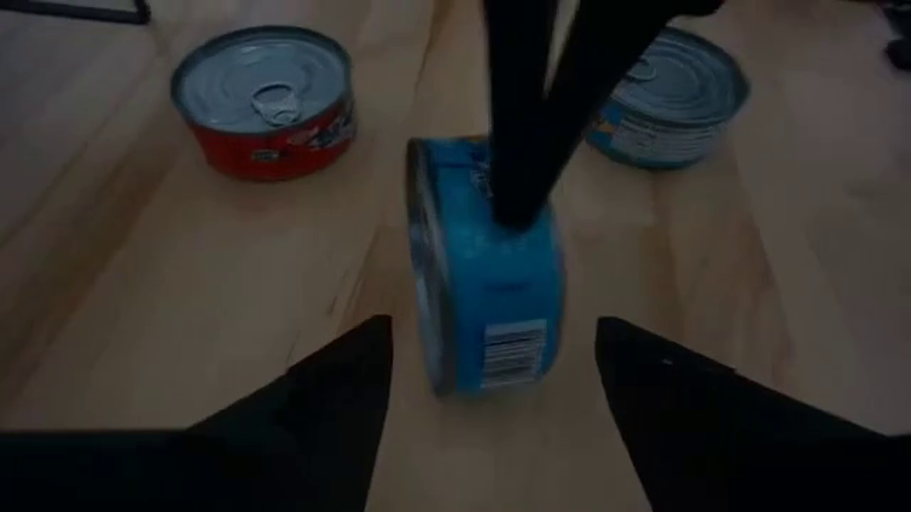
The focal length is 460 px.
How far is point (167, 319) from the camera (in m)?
0.186
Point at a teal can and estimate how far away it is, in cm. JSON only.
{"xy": [669, 94], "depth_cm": 23.4}
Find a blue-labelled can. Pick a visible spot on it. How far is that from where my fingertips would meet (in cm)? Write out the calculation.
Where the fingertips would meet: at (501, 341), depth ≈ 11.0 cm
Blue-labelled can: at (486, 285), depth ≈ 11.0 cm
Forward = object depth − fingertip depth = 11.0 − 11.0 = 0.0 cm
Right of the fingertips ≈ -0.4 cm
Down from the fingertips ≈ -1.3 cm
Distance = √(forward² + right² + down²) = √(0.0² + (-0.4)² + (-1.3)²) = 1.4 cm
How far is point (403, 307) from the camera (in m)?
0.194
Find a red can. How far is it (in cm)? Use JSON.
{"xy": [271, 100], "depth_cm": 21.7}
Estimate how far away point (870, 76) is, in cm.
30.1
